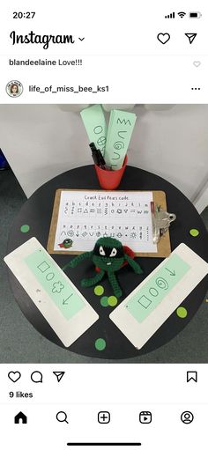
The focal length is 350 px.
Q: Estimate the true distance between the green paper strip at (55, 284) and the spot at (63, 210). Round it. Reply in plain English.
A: About 23 cm apart.
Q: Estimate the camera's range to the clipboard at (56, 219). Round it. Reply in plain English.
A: Looks like 98 cm.
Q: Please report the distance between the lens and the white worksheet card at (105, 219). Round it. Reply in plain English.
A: Around 97 cm.
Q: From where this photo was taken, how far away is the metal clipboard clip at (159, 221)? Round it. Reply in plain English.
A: Somewhere near 96 cm.
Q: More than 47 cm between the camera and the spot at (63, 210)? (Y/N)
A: Y
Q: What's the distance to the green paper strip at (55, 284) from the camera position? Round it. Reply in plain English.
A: Its depth is about 88 cm.
